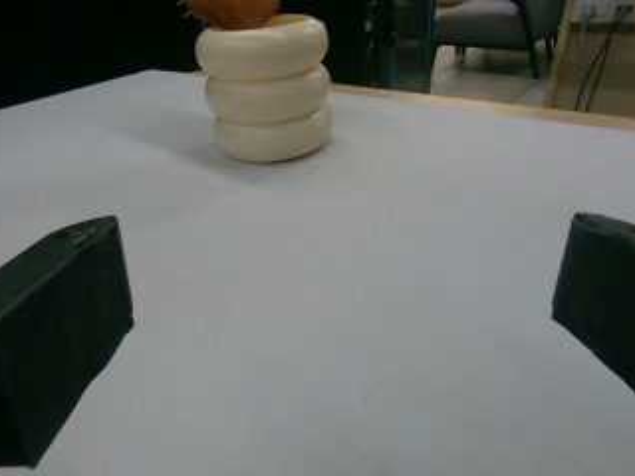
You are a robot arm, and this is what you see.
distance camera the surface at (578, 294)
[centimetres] 8.4 cm
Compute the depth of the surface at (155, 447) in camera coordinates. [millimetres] 152 mm
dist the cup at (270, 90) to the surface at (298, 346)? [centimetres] 20.4 cm
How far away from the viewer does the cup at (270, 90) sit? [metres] 0.316 m
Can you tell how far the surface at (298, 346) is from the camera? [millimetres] 187 mm
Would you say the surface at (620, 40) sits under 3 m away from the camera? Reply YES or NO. YES
